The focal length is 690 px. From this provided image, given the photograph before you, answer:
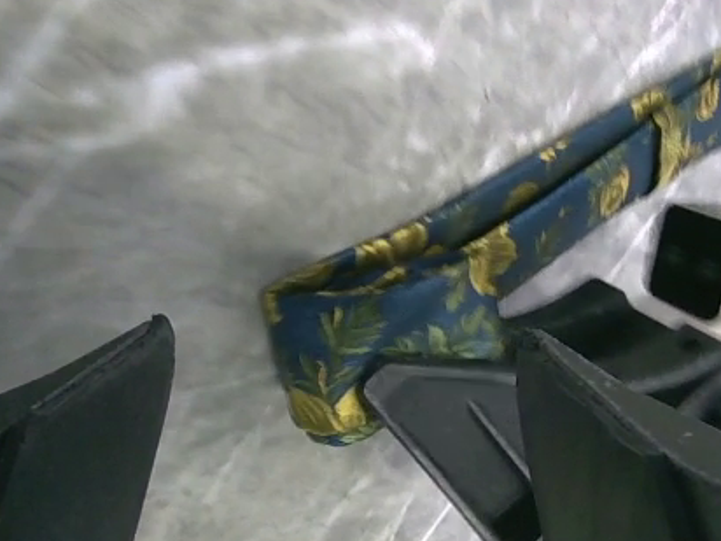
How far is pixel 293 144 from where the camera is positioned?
19.0 centimetres

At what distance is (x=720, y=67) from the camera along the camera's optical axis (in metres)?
0.353

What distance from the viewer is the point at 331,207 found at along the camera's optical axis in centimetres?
20.9

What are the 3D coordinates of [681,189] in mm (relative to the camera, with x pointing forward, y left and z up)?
(393, -187, 47)

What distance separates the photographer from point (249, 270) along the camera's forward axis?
0.644 feet

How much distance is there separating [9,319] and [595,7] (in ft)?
0.766

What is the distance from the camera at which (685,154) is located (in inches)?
13.67

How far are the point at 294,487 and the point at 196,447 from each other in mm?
54

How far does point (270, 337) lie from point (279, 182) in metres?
0.049

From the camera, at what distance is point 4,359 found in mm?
157

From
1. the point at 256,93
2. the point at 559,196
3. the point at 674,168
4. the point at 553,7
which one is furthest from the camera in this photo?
the point at 674,168

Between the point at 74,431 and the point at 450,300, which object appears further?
the point at 450,300

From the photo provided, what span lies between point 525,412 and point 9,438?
0.098m

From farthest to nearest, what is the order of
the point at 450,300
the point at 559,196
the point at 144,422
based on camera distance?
the point at 559,196
the point at 450,300
the point at 144,422

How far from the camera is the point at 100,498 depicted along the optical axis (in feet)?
0.373

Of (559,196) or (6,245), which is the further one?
(559,196)

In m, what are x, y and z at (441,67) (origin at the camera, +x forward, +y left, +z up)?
(0.218, -0.026, 0.065)

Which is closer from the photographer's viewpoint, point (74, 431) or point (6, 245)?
point (74, 431)

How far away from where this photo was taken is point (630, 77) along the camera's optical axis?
30.4cm

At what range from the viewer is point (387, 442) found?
281mm

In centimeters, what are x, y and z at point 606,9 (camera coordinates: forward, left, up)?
(27.0, -9.8, 10.4)

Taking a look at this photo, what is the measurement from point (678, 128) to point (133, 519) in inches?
11.97

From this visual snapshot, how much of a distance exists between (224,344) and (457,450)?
7.6 centimetres
